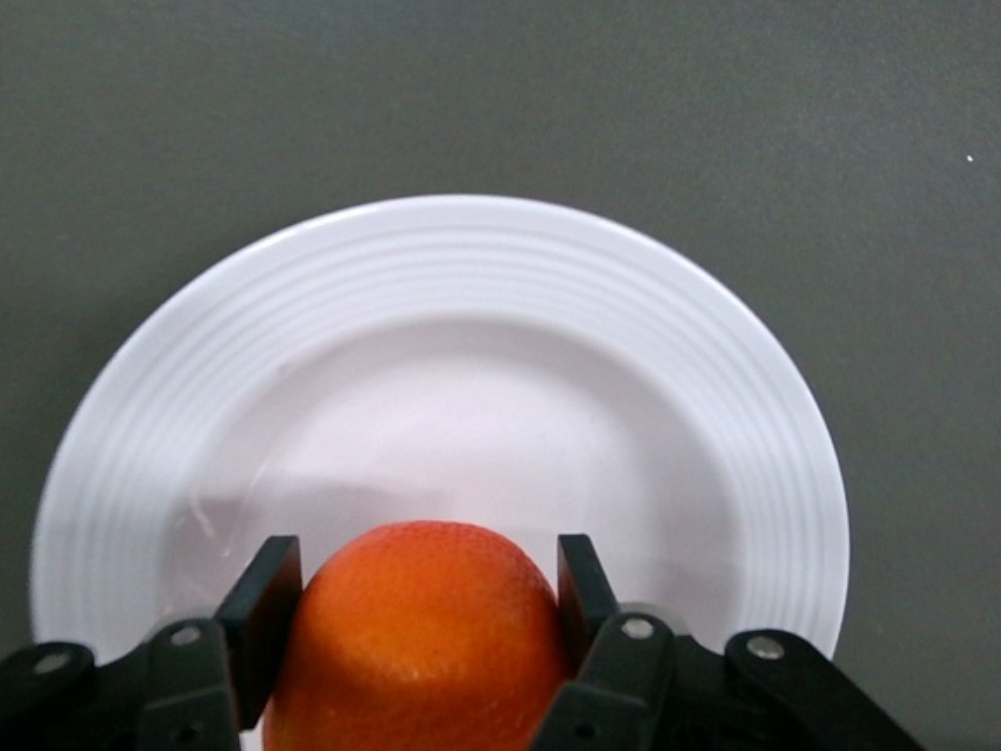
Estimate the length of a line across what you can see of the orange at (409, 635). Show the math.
Physical span ≈ 5.4 cm
Edges: (290, 635), (559, 635)
Apparent span = 559 - 290 = 269 px
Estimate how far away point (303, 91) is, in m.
0.188
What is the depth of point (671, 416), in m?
0.190
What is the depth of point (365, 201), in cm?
19.5
